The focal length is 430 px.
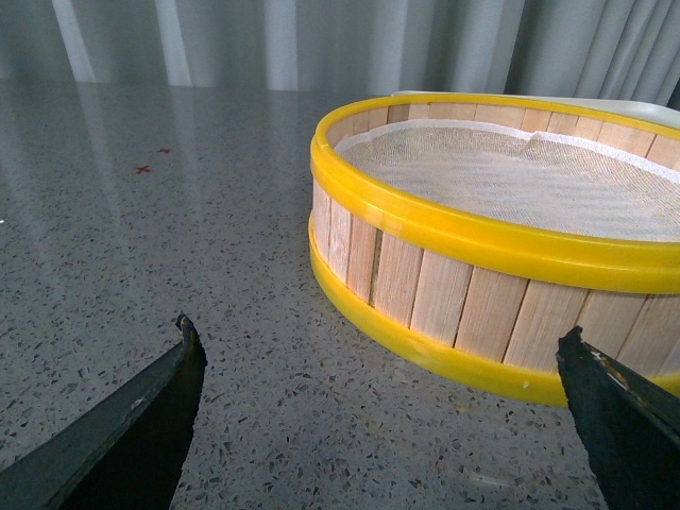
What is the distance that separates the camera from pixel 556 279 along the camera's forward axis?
0.130 metres

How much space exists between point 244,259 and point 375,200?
0.103 meters

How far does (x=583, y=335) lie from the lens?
14.0 cm

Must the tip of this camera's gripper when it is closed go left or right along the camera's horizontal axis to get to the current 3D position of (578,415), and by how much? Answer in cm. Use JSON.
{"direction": "right", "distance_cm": 4.3}

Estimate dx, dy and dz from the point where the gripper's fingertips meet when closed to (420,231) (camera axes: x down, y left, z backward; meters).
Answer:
(-0.031, -0.019, -0.043)

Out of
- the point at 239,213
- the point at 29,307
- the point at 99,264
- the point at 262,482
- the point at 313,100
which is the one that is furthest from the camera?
the point at 313,100

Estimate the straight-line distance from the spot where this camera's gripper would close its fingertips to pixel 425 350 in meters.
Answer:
0.067

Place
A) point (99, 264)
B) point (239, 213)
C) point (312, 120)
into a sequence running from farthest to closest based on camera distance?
point (312, 120) > point (239, 213) > point (99, 264)

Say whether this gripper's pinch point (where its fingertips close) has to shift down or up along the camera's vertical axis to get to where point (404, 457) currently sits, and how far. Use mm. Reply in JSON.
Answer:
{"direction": "down", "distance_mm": 42}

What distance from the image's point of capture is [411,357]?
16.9 centimetres

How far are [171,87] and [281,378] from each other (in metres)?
0.614

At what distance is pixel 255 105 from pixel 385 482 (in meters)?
0.532

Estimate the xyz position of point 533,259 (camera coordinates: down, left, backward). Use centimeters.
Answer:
(0.0, -6.0, -13.0)

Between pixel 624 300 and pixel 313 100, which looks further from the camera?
pixel 313 100

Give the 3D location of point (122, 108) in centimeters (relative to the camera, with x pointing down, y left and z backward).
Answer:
(-18.5, 26.4, -51.2)

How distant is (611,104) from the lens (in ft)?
2.025

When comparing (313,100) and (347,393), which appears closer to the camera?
(347,393)

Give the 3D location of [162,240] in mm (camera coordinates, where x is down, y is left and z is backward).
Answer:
(-12, 103, -246)

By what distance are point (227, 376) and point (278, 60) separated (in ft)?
1.888

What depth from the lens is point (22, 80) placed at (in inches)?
25.40

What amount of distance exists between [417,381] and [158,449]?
107 millimetres

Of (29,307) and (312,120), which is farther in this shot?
(312,120)

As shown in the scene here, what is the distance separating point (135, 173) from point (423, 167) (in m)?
0.223

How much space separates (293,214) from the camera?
0.283m

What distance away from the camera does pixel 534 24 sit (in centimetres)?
61.3

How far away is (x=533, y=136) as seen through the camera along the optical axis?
0.308 metres

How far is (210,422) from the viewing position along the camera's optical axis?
0.143 meters
